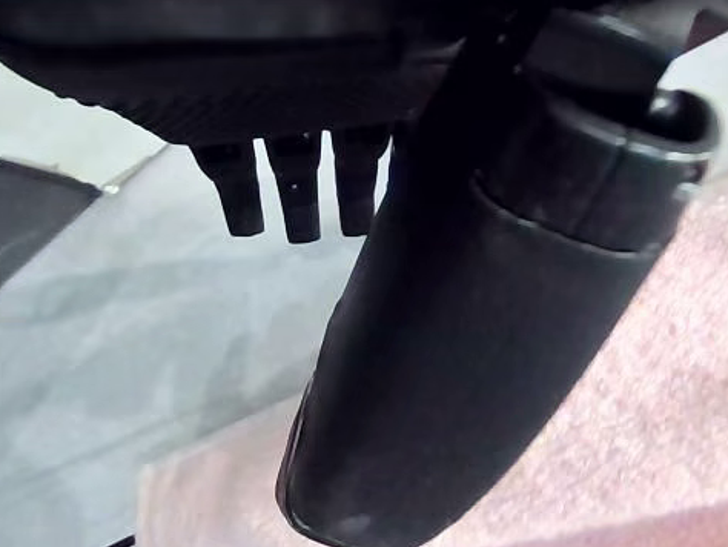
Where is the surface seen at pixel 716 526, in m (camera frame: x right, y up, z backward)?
(0.102, -0.073, -0.140)

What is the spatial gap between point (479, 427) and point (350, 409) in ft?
0.062

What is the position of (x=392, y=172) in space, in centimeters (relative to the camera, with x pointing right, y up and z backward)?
(0.4, 1.4, -6.4)

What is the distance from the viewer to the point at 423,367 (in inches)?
2.45

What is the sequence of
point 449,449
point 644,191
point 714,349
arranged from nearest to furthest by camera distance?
point 644,191, point 449,449, point 714,349

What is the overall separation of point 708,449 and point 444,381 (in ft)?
0.408

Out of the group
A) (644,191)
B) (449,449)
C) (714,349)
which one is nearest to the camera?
(644,191)

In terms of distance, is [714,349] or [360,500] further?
[714,349]

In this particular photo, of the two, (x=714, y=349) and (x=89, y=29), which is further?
(x=714, y=349)

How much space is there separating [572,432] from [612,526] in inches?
1.15

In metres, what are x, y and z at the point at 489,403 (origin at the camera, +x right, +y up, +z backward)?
(0.016, -0.017, -0.063)

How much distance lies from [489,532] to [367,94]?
6.43 inches

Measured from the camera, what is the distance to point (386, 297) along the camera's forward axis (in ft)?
0.202

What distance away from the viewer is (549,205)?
0.048 m

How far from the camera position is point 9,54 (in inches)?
1.99

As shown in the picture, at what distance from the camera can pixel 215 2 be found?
0.152 ft

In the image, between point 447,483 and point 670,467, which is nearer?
point 447,483

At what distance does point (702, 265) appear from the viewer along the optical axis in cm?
14.4

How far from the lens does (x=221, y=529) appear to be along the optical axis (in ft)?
0.694

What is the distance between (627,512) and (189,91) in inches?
6.71

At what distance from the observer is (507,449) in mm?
70

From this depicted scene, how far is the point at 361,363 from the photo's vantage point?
0.067 m

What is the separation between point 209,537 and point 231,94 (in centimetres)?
21.8
